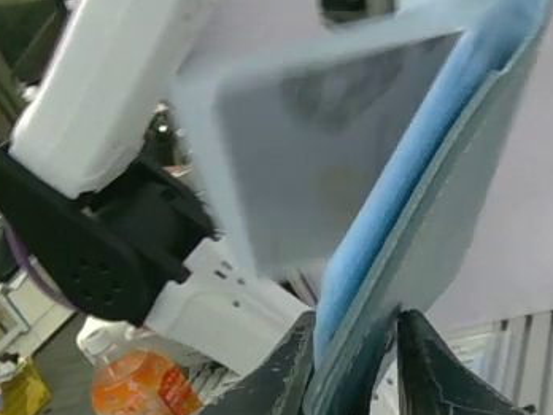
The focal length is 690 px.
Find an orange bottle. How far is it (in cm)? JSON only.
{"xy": [145, 399], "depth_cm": 76.5}
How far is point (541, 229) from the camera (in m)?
0.726
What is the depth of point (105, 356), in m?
0.797
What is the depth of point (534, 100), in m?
0.654
